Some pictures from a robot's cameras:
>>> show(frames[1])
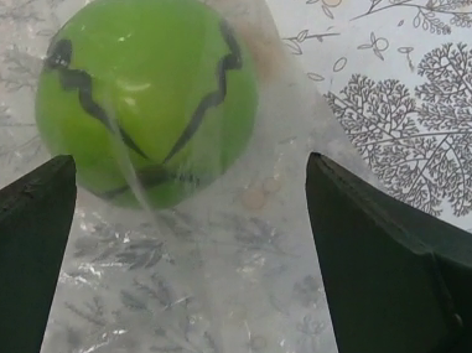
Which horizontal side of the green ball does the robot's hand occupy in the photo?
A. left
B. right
B
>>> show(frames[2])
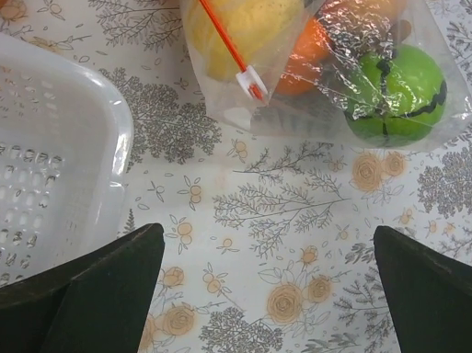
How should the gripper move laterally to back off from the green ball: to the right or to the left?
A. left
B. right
A
